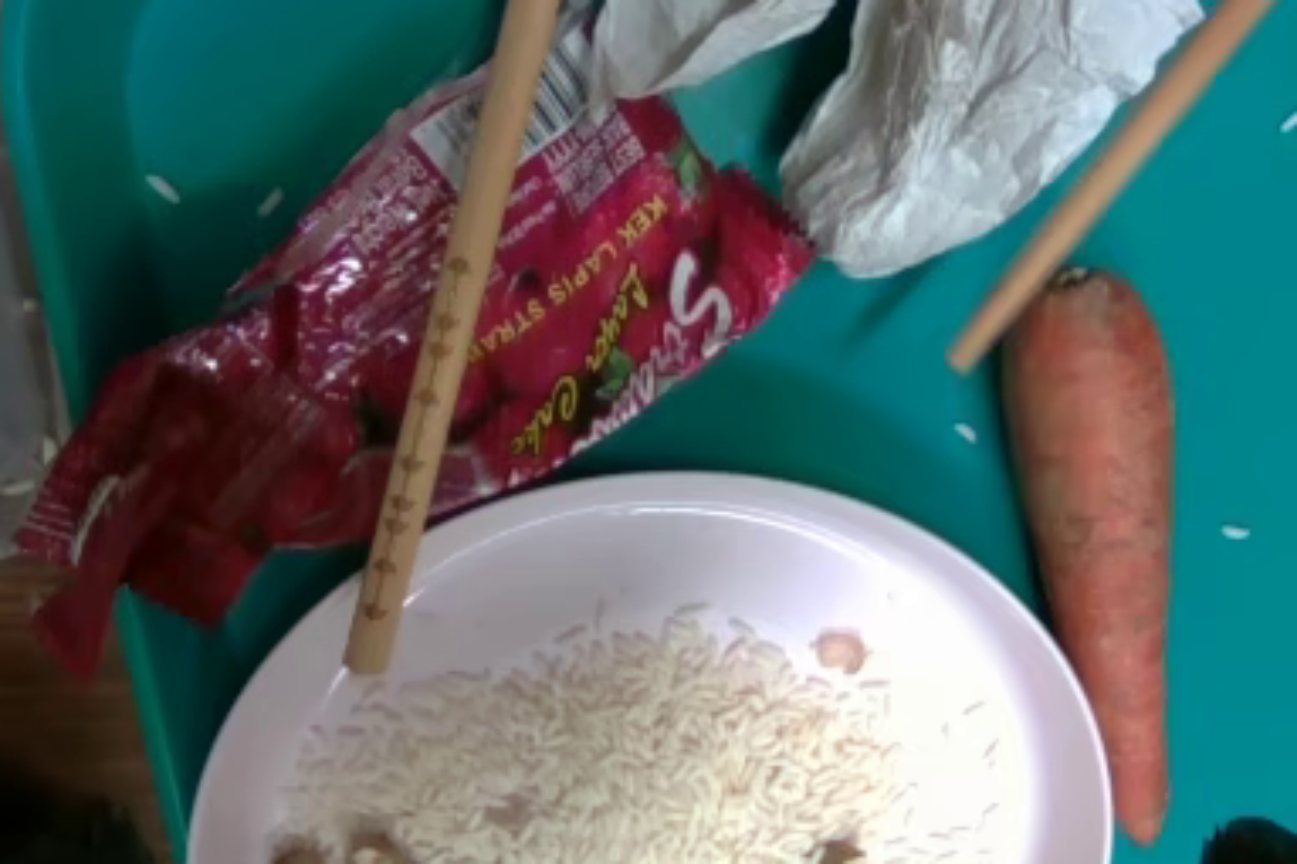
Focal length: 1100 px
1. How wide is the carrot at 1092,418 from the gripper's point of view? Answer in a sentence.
The carrot at 1092,418 is roughly 2.4 centimetres across.
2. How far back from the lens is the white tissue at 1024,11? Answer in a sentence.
The white tissue at 1024,11 has a depth from the camera of 13.6 centimetres.
